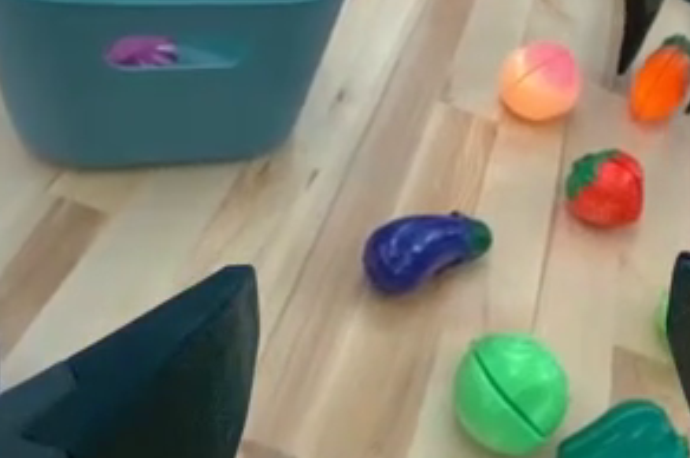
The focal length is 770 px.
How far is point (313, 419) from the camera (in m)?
0.335
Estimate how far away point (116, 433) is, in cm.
6.5
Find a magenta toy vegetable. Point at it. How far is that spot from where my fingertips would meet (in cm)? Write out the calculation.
Where the fingertips would meet: pixel (458, 295), depth ≈ 11.0 cm
Magenta toy vegetable: pixel (419, 246), depth ≈ 38.0 cm
Ahead = object depth − fingertip depth = 38.0 − 11.0 = 27.0 cm
Right of the fingertips ≈ 0.6 cm
Down from the fingertips ≈ 2.3 cm
Straight-line distance = √(ahead² + right² + down²) = √(27.0² + 0.6² + 2.3²) = 27.1 cm
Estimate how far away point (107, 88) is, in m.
0.356
